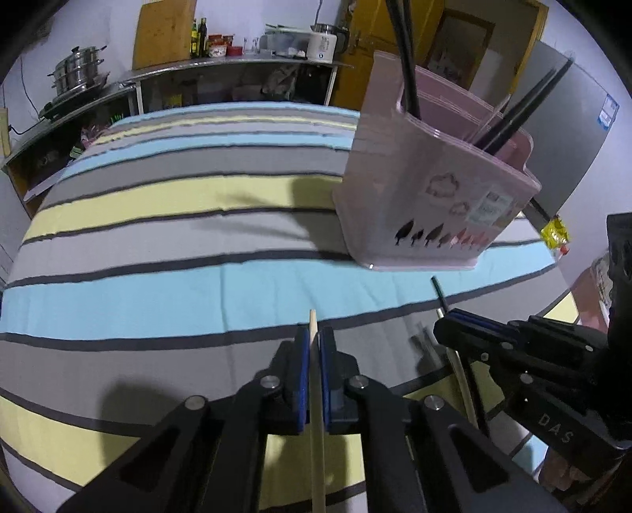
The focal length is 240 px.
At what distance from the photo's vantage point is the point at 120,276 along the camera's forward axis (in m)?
0.13

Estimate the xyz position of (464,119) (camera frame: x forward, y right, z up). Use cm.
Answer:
(12.3, 10.9, 10.9)

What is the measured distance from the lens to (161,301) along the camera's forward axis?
0.13 metres

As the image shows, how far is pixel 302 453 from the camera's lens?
0.328 feet

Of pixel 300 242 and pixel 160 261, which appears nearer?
pixel 160 261

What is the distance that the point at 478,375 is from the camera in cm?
14.1

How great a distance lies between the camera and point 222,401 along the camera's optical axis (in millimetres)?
71

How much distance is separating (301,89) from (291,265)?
5.425ft

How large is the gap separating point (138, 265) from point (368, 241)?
0.537 feet

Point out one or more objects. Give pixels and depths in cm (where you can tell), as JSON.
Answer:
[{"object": "fridge", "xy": [573, 130]}, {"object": "steel counter", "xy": [230, 60]}, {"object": "cloth", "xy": [158, 237], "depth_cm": 15.4}, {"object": "light wooden chopstick", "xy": [318, 414]}, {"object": "yellow packet", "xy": [557, 233]}, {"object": "pink utensil holder", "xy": [431, 197], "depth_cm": 13.1}]

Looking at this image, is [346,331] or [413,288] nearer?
[346,331]

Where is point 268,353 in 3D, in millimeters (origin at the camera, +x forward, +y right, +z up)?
(128, -25, -46)

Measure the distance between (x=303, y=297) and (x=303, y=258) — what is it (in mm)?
30

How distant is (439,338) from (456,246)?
89mm

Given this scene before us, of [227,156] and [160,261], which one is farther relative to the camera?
[227,156]

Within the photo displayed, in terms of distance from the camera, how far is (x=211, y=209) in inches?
7.00

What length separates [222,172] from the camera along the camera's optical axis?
8.16 inches

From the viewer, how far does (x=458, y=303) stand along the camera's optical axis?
0.17 m
